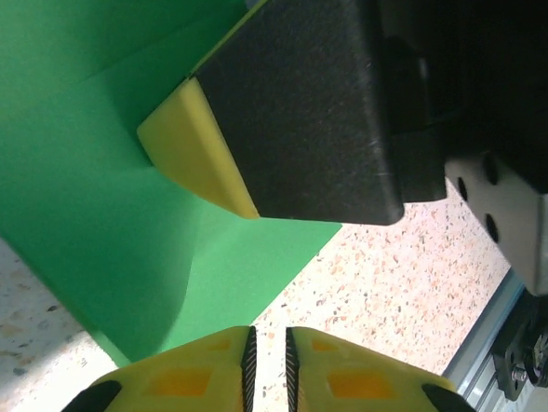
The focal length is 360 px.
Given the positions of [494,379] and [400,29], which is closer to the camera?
[400,29]

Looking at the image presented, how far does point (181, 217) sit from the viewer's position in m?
0.116

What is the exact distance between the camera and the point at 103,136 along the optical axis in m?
0.099

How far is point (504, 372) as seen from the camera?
0.976ft

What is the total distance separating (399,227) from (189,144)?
14.1 cm

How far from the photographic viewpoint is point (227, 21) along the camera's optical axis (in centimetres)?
11.8

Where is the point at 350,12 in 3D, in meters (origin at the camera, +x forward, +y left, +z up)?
(0.060, -0.013, 0.032)

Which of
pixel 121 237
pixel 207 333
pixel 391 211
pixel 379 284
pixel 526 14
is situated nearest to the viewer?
pixel 526 14

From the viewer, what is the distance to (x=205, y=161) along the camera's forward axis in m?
0.082

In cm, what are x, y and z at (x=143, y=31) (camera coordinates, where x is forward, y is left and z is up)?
(10.2, 3.7, 5.0)

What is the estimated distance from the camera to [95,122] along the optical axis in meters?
0.097

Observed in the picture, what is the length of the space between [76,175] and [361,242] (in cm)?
12.5

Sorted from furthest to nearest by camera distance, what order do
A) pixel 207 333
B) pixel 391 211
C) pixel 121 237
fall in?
pixel 207 333 → pixel 121 237 → pixel 391 211

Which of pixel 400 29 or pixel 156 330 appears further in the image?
pixel 156 330

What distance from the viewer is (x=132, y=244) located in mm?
107

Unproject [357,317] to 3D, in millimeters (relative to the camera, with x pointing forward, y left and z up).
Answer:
(178, -41, -55)

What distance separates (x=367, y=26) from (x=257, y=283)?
9.9 cm

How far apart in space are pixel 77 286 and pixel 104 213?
0.070 ft

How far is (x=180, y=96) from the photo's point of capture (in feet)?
0.238

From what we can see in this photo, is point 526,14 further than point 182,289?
No

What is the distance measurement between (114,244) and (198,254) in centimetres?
2.8

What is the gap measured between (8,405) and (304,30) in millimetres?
114

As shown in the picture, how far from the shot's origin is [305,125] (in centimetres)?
7.3
